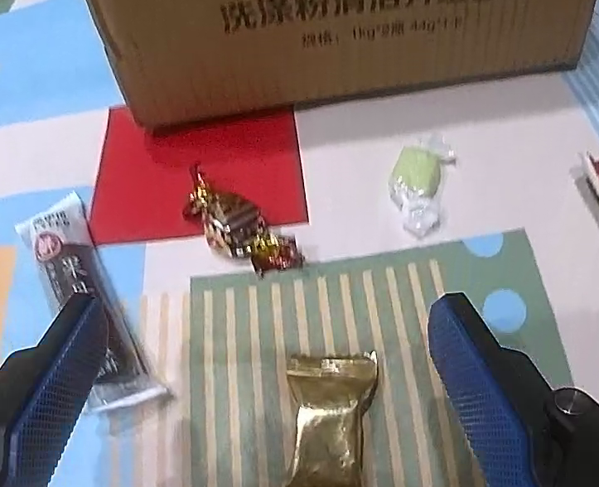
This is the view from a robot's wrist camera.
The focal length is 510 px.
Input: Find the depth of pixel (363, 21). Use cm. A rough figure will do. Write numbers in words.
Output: twenty centimetres
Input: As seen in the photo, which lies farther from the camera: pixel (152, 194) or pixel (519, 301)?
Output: pixel (152, 194)
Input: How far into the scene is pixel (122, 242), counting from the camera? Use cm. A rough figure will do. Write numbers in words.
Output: twenty-one centimetres
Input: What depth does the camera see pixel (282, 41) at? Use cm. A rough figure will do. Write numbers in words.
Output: twenty centimetres
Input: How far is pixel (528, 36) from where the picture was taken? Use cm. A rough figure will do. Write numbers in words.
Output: twenty-one centimetres
